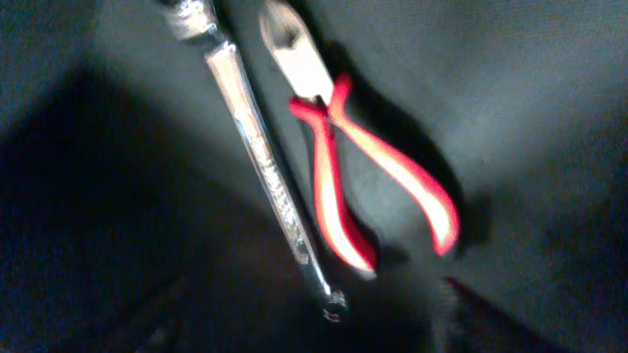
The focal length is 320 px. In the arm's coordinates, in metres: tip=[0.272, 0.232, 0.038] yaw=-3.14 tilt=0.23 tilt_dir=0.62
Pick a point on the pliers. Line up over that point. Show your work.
Pliers: pixel (287, 35)
Where the gripper would land: (328, 219)
Gap right in the image ≈ -0.015 m
Gap up in the image ≈ 0.065 m
Image right, in the arm's axes = (cos(yaw), sin(yaw)) = (cos(-3.14), sin(-3.14)) = (-1.000, -0.002)
Image up, in the arm's axes = (-sin(yaw), cos(yaw)) = (0.002, -1.000)
Move = gap right × image right + gap up × image up = -0.015 × (-1.000, -0.002) + 0.065 × (0.002, -1.000) = (0.015, -0.065) m
New position = tip + move = (0.272, 0.232) + (0.015, -0.065) = (0.287, 0.167) m
Distance to move = √(0.015² + (-0.065)²) = 0.067 m
Lined up before the move (within 0.02 m)? 0.067 ≥ 0.02, so no
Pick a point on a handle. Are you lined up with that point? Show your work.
Handle: pixel (349, 245)
Where the gripper would land: (328, 219)
Gap right in the image ≈ 0.009 m
Gap up in the image ≈ -0.013 m
Image right, in the arm's axes = (cos(yaw), sin(yaw)) = (cos(-3.14), sin(-3.14)) = (-1.000, -0.002)
Image up, in the arm's axes = (-sin(yaw), cos(yaw)) = (0.002, -1.000)
Move = gap right × image right + gap up × image up = 0.009 × (-1.000, -0.002) + (-0.013) × (0.002, -1.000) = (-0.009, 0.013) m
New position = tip + move = (0.272, 0.232) + (-0.009, 0.013) = (0.263, 0.245) m
Distance to move = √((-0.009)² + 0.013²) = 0.016 m
Lined up (within 0.02 m)? 0.016 < 0.02, so yes
